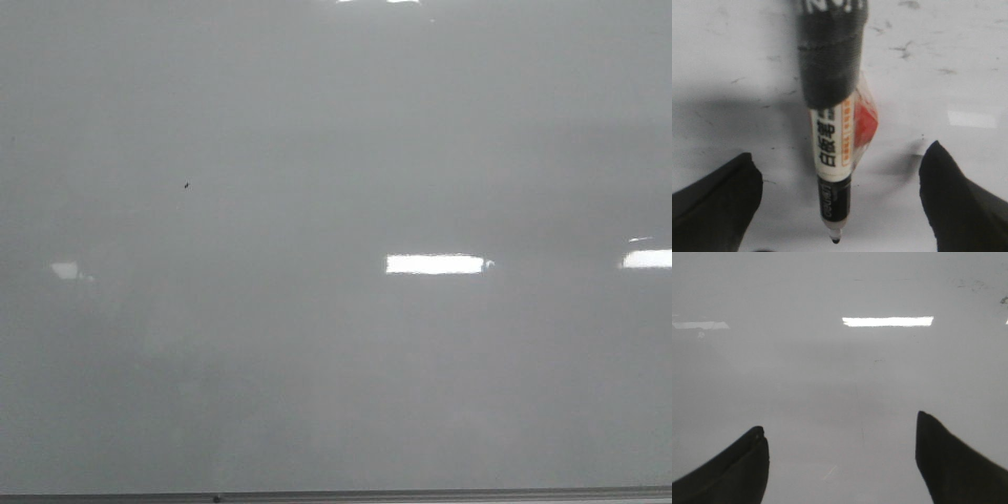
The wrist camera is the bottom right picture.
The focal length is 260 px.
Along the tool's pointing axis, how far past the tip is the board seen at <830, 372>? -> About 219 millimeters.
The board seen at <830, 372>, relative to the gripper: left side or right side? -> Left.
